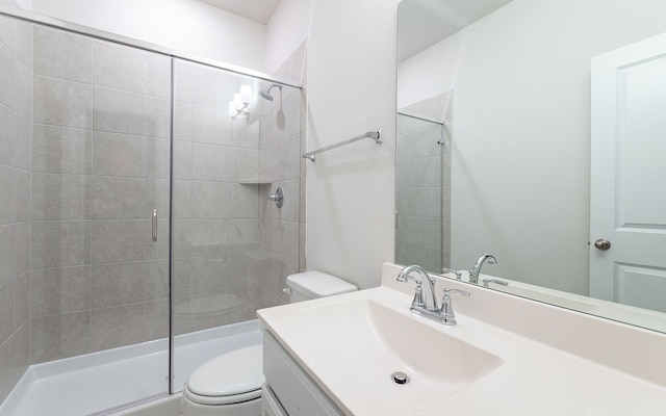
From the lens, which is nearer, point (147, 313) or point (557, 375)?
point (557, 375)

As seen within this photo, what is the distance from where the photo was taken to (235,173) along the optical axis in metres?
2.02

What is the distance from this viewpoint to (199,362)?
5.75ft

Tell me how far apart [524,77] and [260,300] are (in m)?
1.97

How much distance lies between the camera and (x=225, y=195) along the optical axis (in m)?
2.00

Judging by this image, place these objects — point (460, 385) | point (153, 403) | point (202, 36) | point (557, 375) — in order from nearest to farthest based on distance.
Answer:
point (557, 375) → point (460, 385) → point (153, 403) → point (202, 36)

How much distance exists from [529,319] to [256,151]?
1.83m

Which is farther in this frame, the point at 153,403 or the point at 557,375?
the point at 153,403

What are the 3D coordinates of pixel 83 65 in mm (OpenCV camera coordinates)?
(-1531, -879, 1737)

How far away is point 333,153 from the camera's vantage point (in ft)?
4.92

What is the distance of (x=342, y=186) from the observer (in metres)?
1.42

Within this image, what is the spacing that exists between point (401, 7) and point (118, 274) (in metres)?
2.23

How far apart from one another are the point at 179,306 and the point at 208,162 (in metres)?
0.96

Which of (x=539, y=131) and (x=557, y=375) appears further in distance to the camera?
(x=539, y=131)

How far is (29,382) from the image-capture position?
1.56 meters

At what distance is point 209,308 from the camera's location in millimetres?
1951

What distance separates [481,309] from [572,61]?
657 millimetres

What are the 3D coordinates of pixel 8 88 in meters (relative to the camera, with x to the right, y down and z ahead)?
(-1.61, -0.59, 1.40)

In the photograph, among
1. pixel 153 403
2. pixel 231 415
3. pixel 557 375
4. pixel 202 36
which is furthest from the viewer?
pixel 202 36

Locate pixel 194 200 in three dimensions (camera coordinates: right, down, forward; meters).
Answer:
(-0.92, -0.05, 1.87)

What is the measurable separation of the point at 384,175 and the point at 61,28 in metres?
1.71

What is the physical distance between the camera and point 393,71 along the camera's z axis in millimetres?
1128

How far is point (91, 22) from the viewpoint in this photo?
6.13ft
